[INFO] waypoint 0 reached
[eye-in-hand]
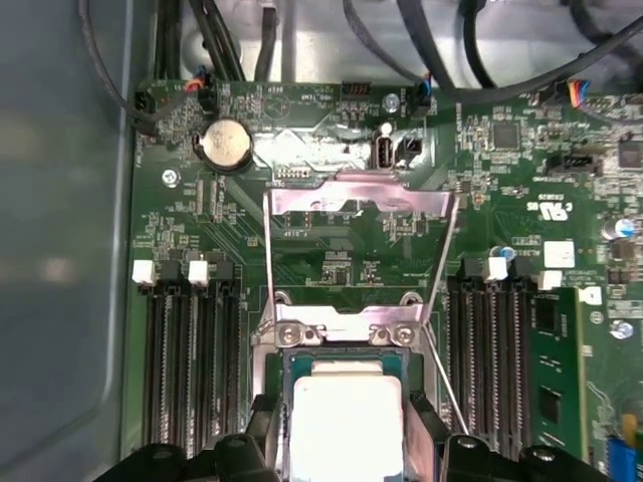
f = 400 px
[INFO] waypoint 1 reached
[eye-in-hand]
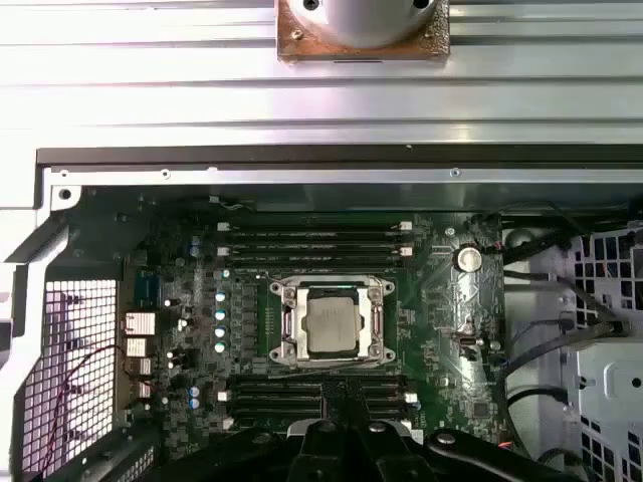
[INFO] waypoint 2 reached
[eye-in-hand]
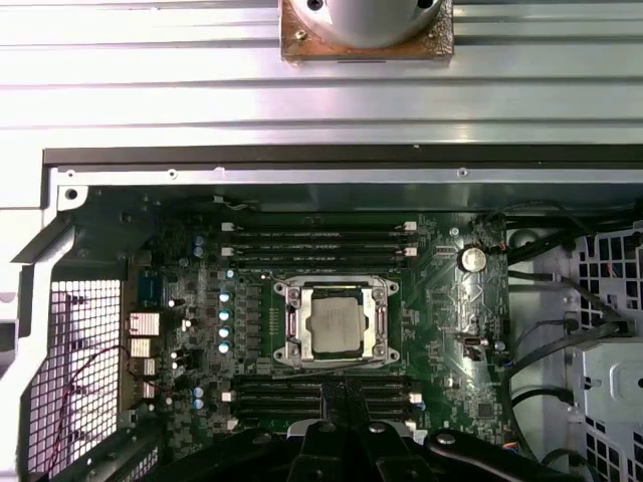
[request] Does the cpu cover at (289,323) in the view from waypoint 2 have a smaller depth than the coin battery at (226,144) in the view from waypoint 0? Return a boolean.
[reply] False
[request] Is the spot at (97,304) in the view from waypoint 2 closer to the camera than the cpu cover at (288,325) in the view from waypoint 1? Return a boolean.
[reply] True
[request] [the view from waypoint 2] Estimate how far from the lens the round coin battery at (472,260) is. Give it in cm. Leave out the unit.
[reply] 32.7
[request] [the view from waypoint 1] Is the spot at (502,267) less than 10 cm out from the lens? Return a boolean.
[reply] False
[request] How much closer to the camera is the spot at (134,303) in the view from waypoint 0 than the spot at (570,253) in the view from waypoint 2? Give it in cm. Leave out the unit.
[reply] 18.3
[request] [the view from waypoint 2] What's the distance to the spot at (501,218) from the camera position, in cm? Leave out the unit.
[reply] 33.2
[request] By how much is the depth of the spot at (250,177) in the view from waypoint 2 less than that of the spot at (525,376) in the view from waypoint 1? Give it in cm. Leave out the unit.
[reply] 13.9
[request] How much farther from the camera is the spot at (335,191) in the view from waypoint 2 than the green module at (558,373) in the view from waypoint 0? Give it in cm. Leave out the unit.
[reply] 12.2
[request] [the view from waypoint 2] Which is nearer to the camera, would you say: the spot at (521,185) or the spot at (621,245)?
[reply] spot at (521,185)
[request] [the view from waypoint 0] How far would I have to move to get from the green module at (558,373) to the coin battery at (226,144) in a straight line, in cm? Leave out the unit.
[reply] 15.7
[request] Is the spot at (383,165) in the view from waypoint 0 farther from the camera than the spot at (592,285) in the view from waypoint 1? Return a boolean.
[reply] False
